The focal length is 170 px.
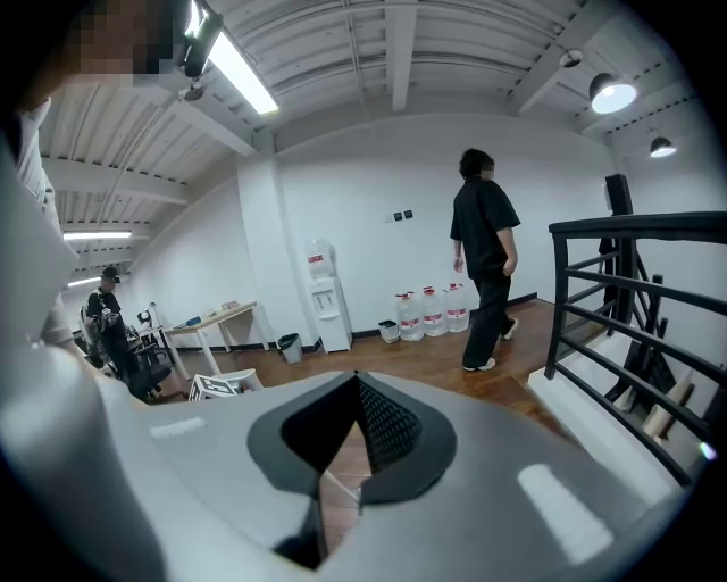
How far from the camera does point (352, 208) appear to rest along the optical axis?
1862mm

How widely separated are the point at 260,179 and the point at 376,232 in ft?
5.07

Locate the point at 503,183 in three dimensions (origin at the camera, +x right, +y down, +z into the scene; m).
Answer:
(1.770, -1.272, 1.538)

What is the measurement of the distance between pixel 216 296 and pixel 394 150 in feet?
10.58

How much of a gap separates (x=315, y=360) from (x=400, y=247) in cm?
159.8

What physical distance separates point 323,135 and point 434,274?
2.16 m

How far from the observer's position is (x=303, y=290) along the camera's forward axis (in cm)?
202.6

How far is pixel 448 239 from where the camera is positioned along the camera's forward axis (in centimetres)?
180.1

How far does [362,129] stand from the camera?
1.62 meters

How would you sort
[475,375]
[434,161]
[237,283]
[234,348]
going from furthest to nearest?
[234,348], [237,283], [434,161], [475,375]

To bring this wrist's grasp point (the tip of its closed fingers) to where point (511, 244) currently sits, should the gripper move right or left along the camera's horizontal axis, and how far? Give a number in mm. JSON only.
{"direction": "right", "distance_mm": 825}

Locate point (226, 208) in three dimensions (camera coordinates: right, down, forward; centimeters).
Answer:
(-190.3, -112.5, 196.0)

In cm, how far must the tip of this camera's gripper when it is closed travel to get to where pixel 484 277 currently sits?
111.8

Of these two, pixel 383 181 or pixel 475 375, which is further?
pixel 383 181

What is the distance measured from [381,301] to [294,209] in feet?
5.05

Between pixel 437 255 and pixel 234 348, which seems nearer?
pixel 437 255

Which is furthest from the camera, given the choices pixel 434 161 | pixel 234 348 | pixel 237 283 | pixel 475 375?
pixel 234 348

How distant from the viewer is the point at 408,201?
1.78m

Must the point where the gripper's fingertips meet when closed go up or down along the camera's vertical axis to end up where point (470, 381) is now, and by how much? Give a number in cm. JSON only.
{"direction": "down", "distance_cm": 61.8}

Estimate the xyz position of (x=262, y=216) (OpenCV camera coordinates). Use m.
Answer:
(-1.126, -0.823, 1.760)

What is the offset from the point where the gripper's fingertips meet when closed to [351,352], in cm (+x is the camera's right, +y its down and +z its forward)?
(-8.2, 67.5, 171.1)

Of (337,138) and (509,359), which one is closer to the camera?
(509,359)

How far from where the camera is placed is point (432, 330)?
1760mm

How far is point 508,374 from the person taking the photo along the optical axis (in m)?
0.91

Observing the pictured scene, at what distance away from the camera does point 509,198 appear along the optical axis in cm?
156.4

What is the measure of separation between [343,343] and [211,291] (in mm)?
2269

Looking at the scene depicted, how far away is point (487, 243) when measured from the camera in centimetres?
83.1
